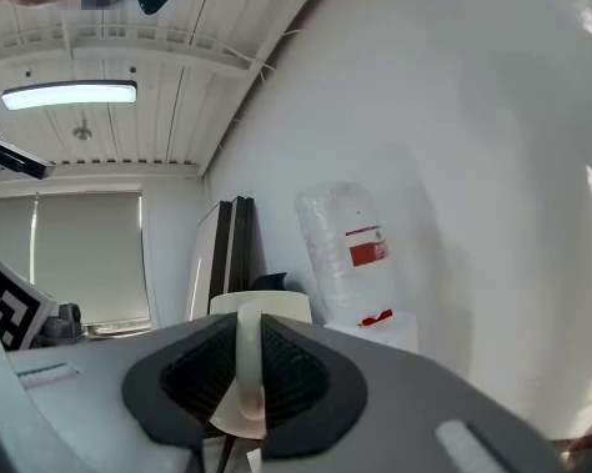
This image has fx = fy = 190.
Straight-line distance, the spot at (209, 237) to the spot at (139, 220)? Answer in meters. Roughly is fine. Answer: 1.4 m
Straight-line distance, the spot at (123, 164) to the spot at (121, 82)? Answer in meters. Roughly is fine. Answer: 1.5 m
Straight-line distance, the spot at (367, 179) to the spot at (80, 205)? Answer in meters. Roughly is fine. Answer: 3.1 m
between the spot at (380, 187) and the spot at (209, 237) which is further from camera Answer: The spot at (209, 237)
